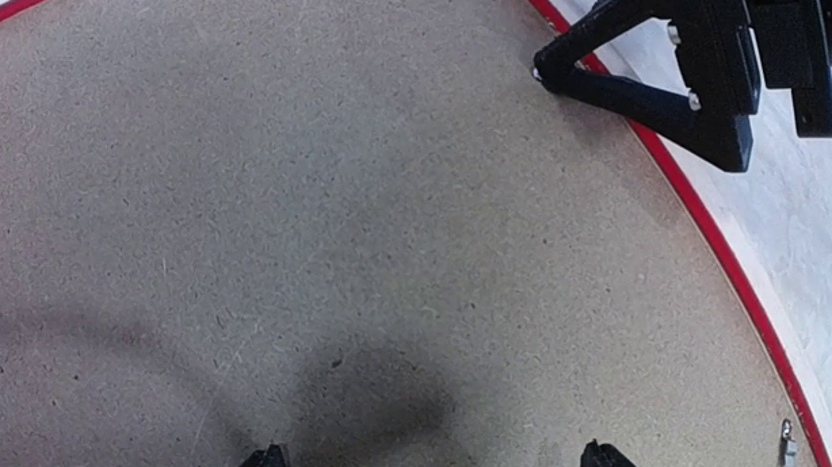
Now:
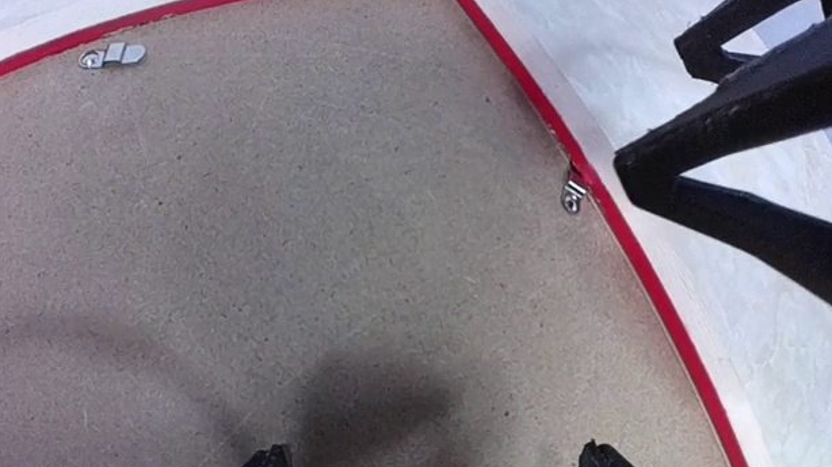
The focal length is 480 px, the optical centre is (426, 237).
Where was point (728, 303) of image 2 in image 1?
[746, 215]
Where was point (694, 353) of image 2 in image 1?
[725, 243]
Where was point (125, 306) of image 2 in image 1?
[240, 178]
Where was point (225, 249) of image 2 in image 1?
[332, 130]
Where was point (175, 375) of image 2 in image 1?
[291, 236]
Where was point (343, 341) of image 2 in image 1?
[441, 207]
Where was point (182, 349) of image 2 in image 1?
[297, 213]
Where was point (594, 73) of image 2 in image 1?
hidden
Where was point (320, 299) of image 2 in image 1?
[419, 172]
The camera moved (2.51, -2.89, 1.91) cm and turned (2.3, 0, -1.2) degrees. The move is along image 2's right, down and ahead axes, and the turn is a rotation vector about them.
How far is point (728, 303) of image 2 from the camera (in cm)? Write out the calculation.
In image 1: (746, 215)
Lens distortion: too large to triangulate
Estimated depth ≈ 18.4 cm
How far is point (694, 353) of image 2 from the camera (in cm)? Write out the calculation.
In image 1: (725, 243)
Lens distortion: too large to triangulate
Estimated depth ≈ 14.5 cm
